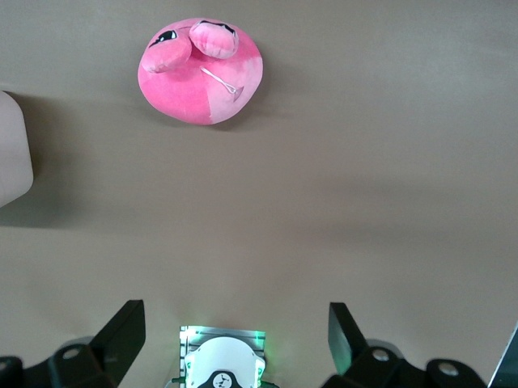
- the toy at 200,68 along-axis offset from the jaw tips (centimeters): 25.5
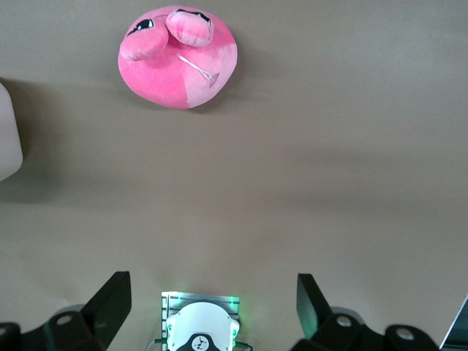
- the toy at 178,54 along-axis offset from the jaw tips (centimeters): 22.9
